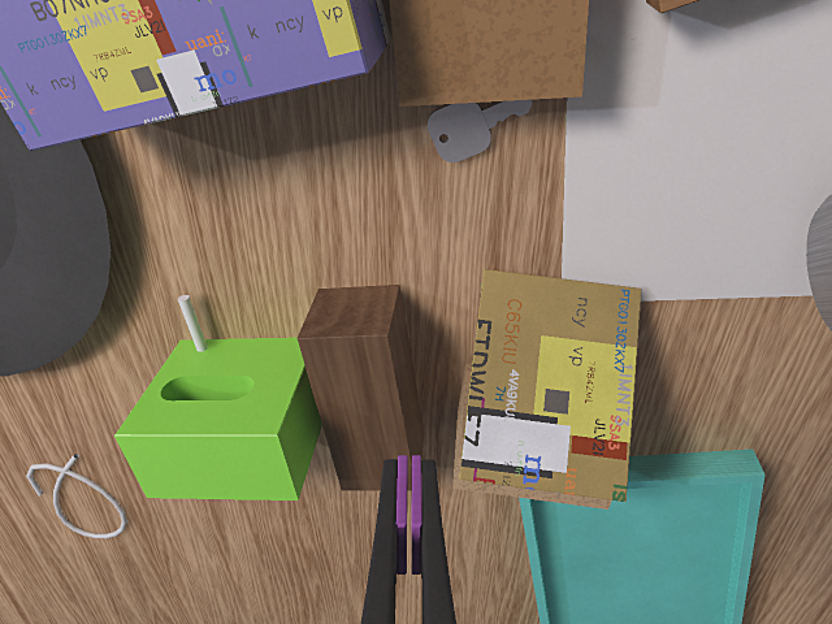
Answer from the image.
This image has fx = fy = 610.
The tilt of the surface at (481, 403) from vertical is 46 deg.
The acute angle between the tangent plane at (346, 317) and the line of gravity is 0 deg.
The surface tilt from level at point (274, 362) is 90 deg.
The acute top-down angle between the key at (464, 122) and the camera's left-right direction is 25 deg.
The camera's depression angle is 55 deg.
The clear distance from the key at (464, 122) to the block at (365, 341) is 7 cm.
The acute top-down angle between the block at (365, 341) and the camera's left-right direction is 83 deg.
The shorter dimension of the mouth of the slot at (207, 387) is 2 cm.
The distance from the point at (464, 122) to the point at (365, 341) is 11 cm.
